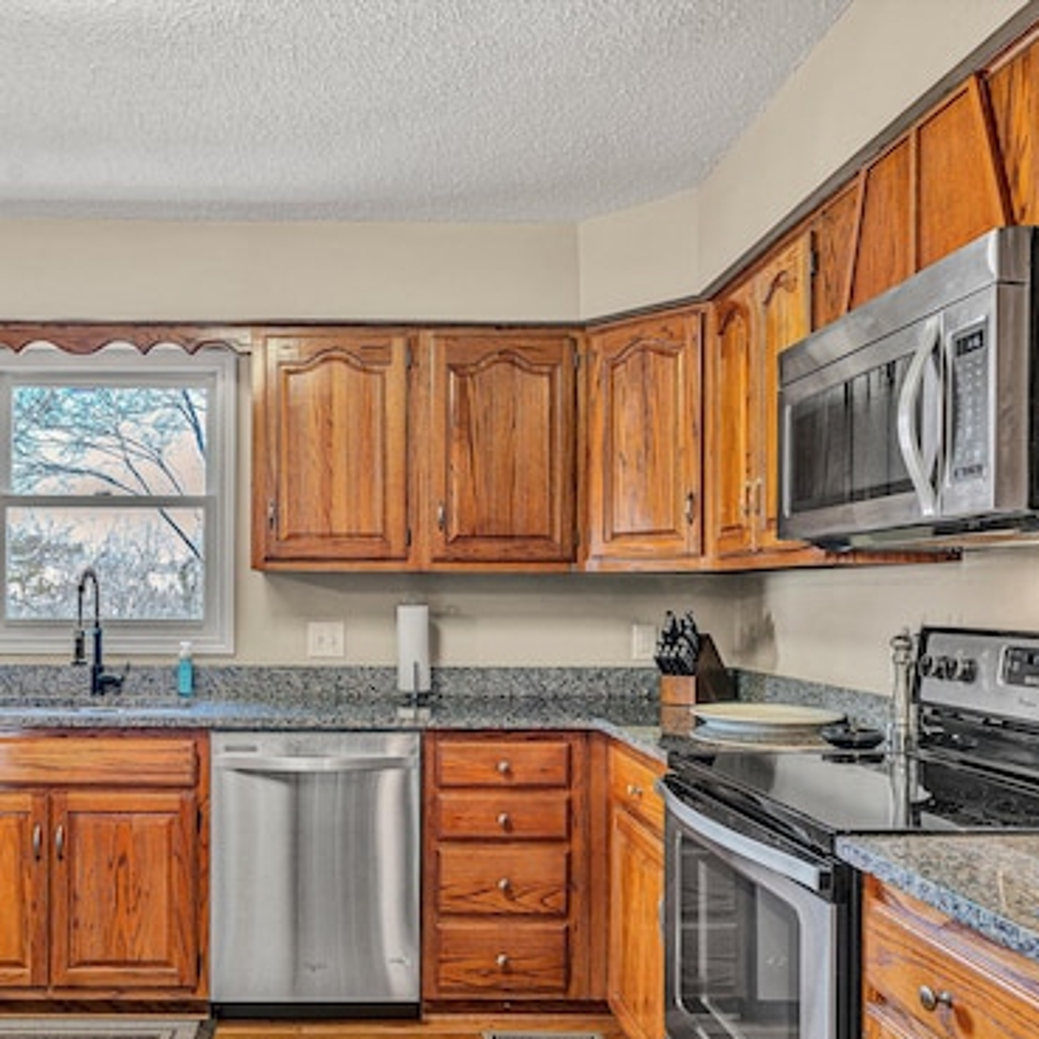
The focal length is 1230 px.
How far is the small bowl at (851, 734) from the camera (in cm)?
273.2
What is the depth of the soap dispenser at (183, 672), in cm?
398.8
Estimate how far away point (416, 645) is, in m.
3.910
